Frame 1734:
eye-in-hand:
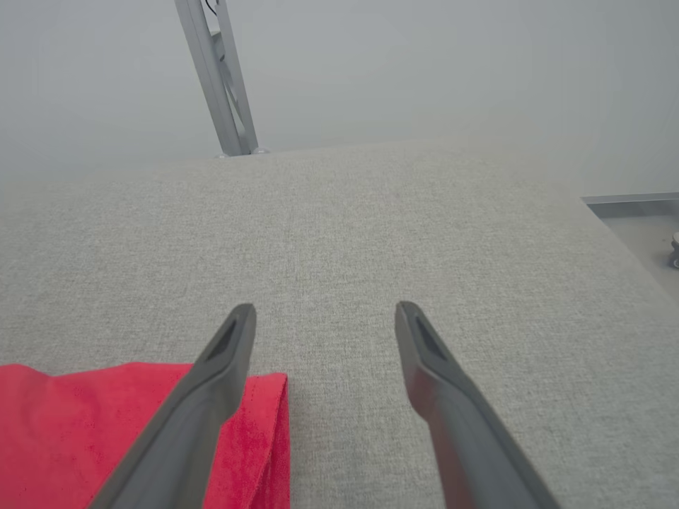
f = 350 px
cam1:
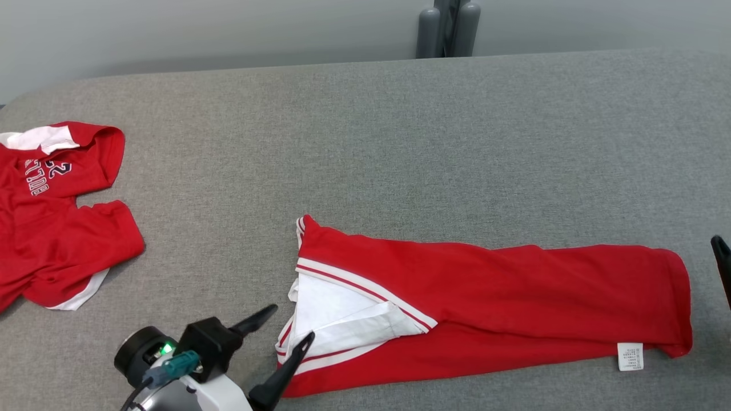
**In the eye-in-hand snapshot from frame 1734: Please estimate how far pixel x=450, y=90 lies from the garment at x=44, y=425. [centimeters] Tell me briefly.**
The straight-line distance between pixel x=450, y=90 and the garment at x=44, y=425 is 67.3 centimeters.

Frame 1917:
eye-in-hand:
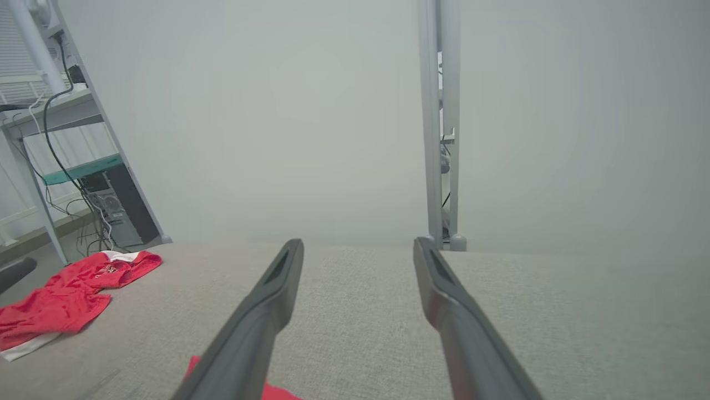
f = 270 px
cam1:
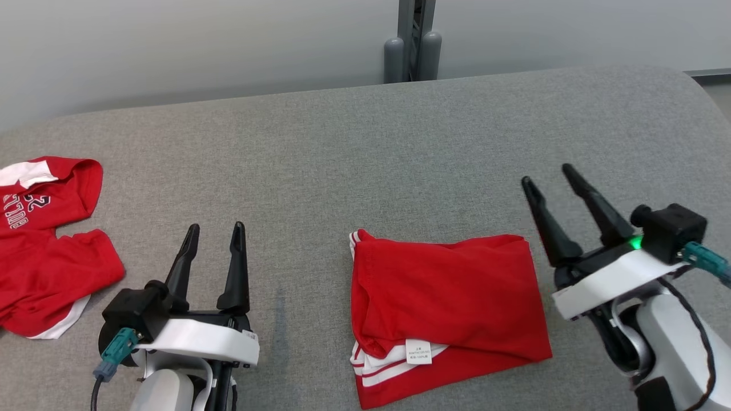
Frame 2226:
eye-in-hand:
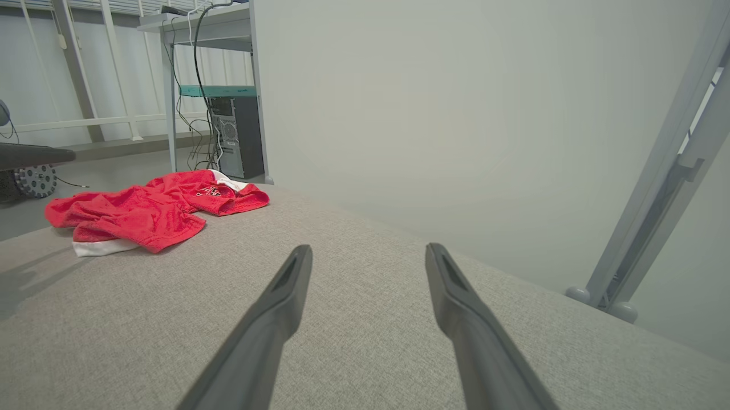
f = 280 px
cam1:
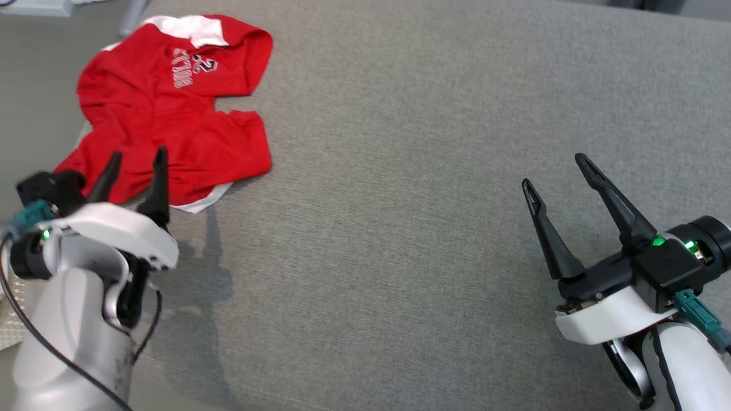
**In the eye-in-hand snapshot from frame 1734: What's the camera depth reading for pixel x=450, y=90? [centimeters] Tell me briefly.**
Measured from the camera, pixel x=450, y=90 is 61.8 centimeters away.

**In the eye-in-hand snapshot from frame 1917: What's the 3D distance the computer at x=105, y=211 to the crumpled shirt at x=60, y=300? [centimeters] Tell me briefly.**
The estimated distance from the crumpled shirt at x=60, y=300 to the computer at x=105, y=211 is 114.5 centimeters.

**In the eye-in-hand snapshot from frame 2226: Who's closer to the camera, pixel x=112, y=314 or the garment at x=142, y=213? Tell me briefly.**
Depth-wise, of pixel x=112, y=314 and the garment at x=142, y=213, the nearer is pixel x=112, y=314.

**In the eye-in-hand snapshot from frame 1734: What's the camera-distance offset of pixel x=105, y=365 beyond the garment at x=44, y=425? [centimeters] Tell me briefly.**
The depth of pixel x=105, y=365 exceeds that of the garment at x=44, y=425 by 4.3 centimeters.

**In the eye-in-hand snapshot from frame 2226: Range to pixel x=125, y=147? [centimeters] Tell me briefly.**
Measured from the camera, pixel x=125, y=147 is 162.3 centimeters away.

